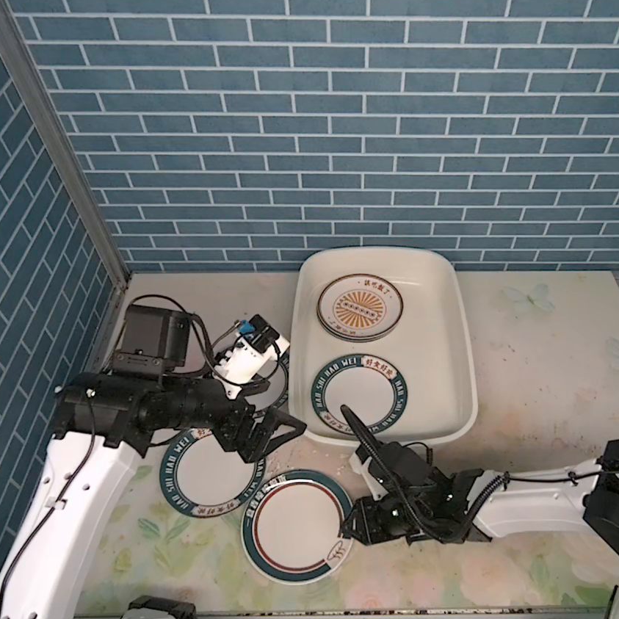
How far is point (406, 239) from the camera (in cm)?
119.6
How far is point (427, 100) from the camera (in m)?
0.96
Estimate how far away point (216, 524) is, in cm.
87.5
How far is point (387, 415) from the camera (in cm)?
98.5
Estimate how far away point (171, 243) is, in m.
1.21
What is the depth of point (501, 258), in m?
1.25
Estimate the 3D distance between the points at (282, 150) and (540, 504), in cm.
77.3
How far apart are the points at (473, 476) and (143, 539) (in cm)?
54.4
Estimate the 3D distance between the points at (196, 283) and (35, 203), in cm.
36.6
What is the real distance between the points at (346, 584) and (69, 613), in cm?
47.9
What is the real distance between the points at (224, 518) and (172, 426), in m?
0.37
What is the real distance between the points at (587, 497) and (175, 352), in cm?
43.1
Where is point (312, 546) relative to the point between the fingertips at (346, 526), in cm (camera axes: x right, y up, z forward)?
-5.4, -2.4, -1.9
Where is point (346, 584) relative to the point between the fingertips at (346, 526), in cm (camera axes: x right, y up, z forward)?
0.1, -6.9, -4.7
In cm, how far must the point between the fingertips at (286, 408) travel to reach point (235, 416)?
10.5
